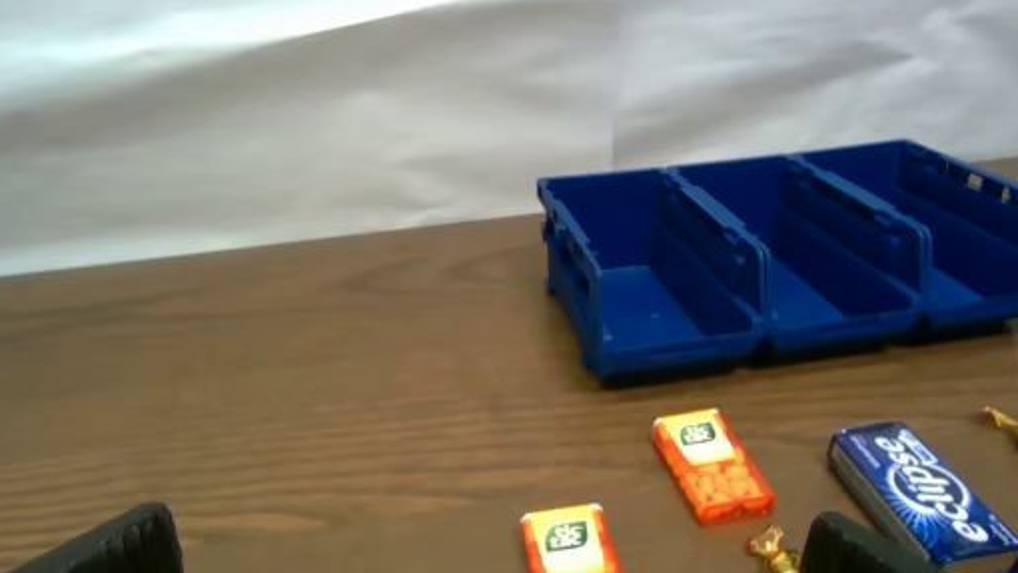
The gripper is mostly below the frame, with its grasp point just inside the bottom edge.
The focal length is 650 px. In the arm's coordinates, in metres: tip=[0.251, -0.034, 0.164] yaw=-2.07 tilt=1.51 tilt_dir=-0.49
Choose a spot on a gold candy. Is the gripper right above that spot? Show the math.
Gold candy: at (781, 560)
Where the gripper would land: below the picture
Offset right in the picture ≈ 0.114 m
Offset up in the picture ≈ 0.127 m
Picture right, in the arm's axes = (cos(yaw), sin(yaw)) = (cos(-2.07), sin(-2.07)) = (-0.479, -0.878)
Picture up, in the arm's axes = (-sin(yaw), cos(yaw)) = (0.878, -0.479)
Move = offset right * picture right + offset up * picture up = 0.114 * (-0.479, -0.878) + 0.127 * (0.878, -0.479) = (0.057, -0.161) m
Goal = tip + move = (0.251, -0.034) + (0.057, -0.161) = (0.308, -0.195) m
Distance to move = sqrt(0.057^2 + (-0.161)^2) = 0.171 m
Lined up (within 0.02 m)? 0.171 >= 0.02, so no
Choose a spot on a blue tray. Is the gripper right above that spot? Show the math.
Blue tray: at (853, 250)
Where the gripper would land: below the picture
Offset right in the picture ≈ 0.222 m
Offset up in the picture ≈ 0.339 m
Picture right, in the arm's axes = (cos(yaw), sin(yaw)) = (cos(-2.07), sin(-2.07)) = (-0.479, -0.878)
Picture up, in the arm's axes = (-sin(yaw), cos(yaw)) = (0.878, -0.479)
Move = offset right * picture right + offset up * picture up = 0.222 * (-0.479, -0.878) + 0.339 * (0.878, -0.479) = (0.191, -0.357) m
Goal = tip + move = (0.251, -0.034) + (0.191, -0.357) = (0.442, -0.391) m
Distance to move = sqrt(0.191^2 + (-0.357)^2) = 0.405 m
Lined up (within 0.02 m)? 0.405 >= 0.02, so no
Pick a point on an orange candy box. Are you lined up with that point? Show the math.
Orange candy box: at (723, 486)
Where the gripper would land: below the picture
Offset right in the picture ≈ 0.100 m
Offset up in the picture ≈ 0.168 m
Picture right, in the arm's axes = (cos(yaw), sin(yaw)) = (cos(-2.07), sin(-2.07)) = (-0.479, -0.878)
Picture up, in the arm's axes = (-sin(yaw), cos(yaw)) = (0.878, -0.479)
Move = offset right * picture right + offset up * picture up = 0.100 * (-0.479, -0.878) + 0.168 * (0.878, -0.479) = (0.100, -0.168) m
Goal = tip + move = (0.251, -0.034) + (0.100, -0.168) = (0.351, -0.202) m
Distance to move = sqrt(0.100^2 + (-0.168)^2) = 0.196 m
Lined up (within 0.02 m)? 0.196 >= 0.02, so no
